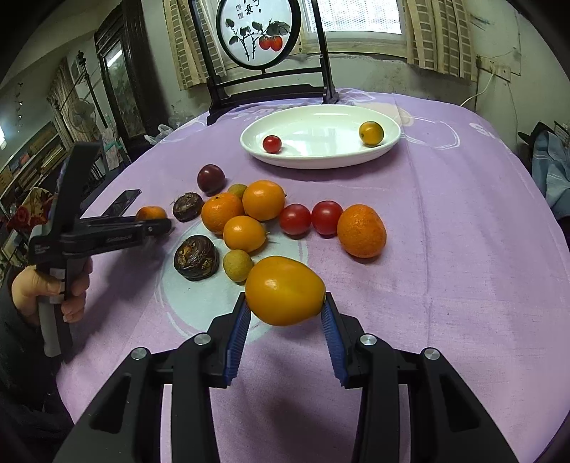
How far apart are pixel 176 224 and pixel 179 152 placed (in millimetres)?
266

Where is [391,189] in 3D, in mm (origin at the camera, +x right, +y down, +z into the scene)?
(122, -62, 228)

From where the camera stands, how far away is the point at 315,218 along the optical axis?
191mm

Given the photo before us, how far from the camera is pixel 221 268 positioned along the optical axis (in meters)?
0.197

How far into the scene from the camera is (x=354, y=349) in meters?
0.073

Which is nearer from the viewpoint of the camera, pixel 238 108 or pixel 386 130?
pixel 386 130

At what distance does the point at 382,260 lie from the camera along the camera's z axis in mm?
172

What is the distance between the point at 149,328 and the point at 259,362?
0.363 ft

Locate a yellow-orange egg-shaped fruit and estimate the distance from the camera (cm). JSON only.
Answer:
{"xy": [285, 290], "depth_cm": 10.1}

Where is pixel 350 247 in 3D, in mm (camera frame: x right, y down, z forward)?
(50, 4, 166)

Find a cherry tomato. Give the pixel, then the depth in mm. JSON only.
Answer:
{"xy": [272, 144], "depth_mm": 298}

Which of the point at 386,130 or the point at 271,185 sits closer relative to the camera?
the point at 271,185

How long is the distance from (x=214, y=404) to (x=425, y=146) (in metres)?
0.408

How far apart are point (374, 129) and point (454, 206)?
15.7cm

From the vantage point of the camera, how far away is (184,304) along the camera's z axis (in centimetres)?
17.6

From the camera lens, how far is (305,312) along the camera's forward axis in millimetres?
103

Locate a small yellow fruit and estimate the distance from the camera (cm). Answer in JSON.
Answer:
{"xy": [371, 133], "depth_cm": 27.0}

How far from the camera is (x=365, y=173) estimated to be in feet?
0.841

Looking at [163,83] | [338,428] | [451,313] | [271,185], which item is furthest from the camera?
[163,83]

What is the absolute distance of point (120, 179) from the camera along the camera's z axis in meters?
0.414
